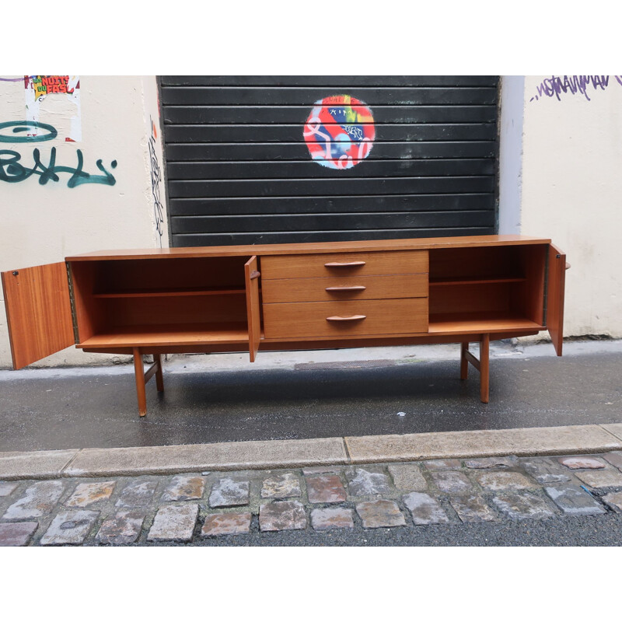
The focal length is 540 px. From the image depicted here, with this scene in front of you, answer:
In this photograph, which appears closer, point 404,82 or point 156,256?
point 156,256

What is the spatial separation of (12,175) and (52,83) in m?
0.92

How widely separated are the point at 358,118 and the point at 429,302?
89.6 inches

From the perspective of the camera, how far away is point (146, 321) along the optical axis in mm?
4422

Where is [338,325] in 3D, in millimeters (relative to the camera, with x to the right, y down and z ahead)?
(190, 99, 3691)

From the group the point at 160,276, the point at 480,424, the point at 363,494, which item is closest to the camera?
the point at 363,494

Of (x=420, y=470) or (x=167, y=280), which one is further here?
(x=167, y=280)

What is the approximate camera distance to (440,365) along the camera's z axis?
501 centimetres

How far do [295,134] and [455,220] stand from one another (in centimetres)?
193

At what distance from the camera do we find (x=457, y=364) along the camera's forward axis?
16.4ft

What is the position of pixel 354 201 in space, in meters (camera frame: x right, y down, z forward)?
(0.45, -1.15, 5.65)

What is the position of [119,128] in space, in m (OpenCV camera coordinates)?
(-1.76, -1.68, 4.93)

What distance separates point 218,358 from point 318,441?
8.14ft

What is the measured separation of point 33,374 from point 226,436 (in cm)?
263

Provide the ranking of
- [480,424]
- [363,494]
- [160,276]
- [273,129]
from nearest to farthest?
1. [363,494]
2. [480,424]
3. [160,276]
4. [273,129]

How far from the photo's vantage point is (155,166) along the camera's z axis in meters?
5.21

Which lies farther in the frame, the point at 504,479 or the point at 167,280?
the point at 167,280

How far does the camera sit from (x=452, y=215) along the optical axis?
19.0ft

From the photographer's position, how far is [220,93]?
5.39m

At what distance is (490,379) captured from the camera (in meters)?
4.49

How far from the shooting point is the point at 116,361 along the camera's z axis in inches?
210

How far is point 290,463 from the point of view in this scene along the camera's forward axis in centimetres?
306

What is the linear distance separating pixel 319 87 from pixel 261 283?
2.81m
